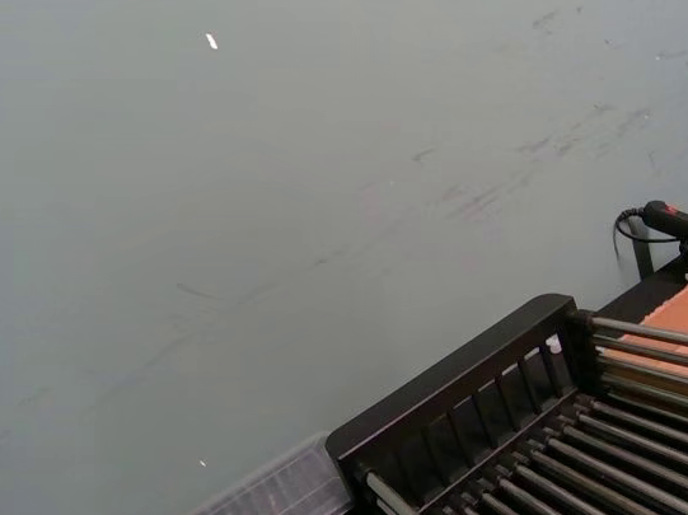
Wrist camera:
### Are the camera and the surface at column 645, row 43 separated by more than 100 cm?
No.

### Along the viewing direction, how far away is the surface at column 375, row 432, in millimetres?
It's 369 mm away.

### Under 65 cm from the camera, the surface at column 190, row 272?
Yes.

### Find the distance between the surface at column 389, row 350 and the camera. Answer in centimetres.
Maybe 51.1 cm.

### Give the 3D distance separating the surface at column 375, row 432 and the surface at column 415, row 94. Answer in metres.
It comes to 0.282 m.

